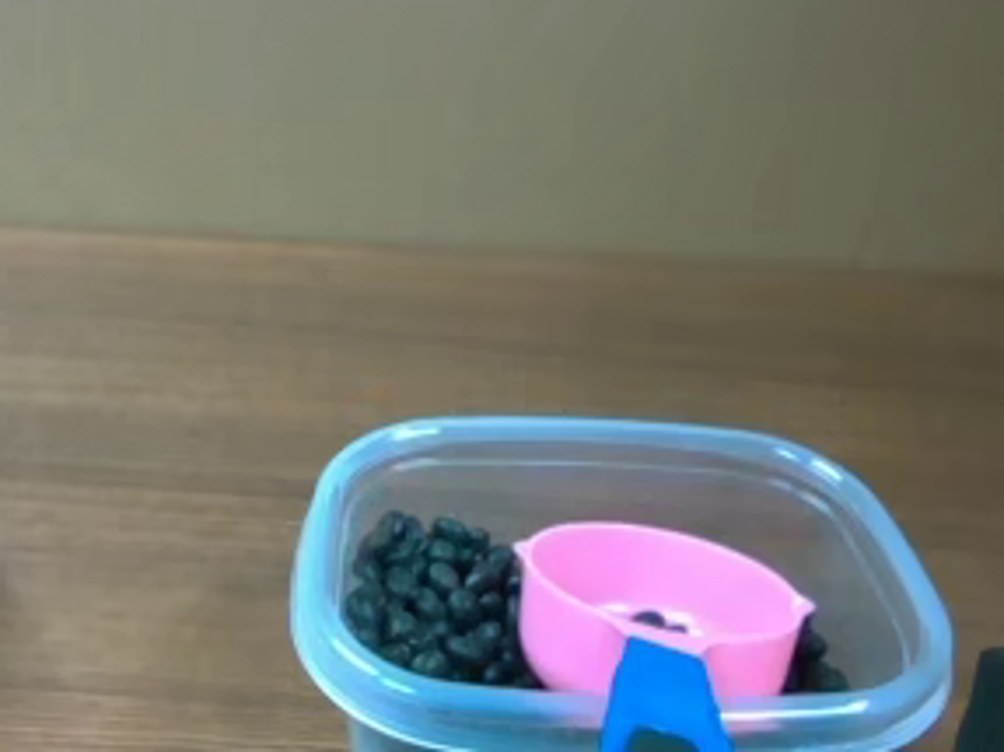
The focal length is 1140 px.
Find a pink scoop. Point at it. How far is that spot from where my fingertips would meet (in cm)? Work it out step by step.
Where the fingertips would meet: pixel (441, 697), depth ≈ 9.5 cm
Pink scoop: pixel (613, 575), depth ≈ 33.0 cm
Ahead = object depth - fingertip depth = 33.0 - 9.5 = 23.5 cm
Right of the fingertips ≈ 5.0 cm
Down from the fingertips ≈ 5.1 cm
Straight-line distance = √(ahead² + right² + down²) = √(23.5² + 5.0² + 5.1²) = 24.6 cm
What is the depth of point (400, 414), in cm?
48.0
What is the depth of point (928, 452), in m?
0.479
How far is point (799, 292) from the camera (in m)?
0.617
